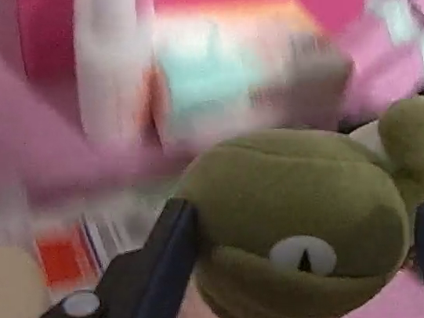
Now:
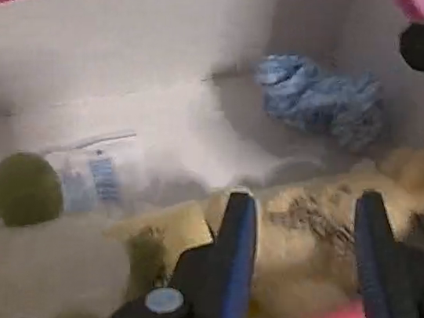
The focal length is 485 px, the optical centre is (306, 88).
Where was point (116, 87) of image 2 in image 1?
out of view
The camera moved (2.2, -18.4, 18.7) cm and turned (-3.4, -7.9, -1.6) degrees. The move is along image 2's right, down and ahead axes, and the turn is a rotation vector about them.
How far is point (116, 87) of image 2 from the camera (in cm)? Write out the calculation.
In image 1: out of view, so can't triangulate
Depth by eye ~ 26.3 cm
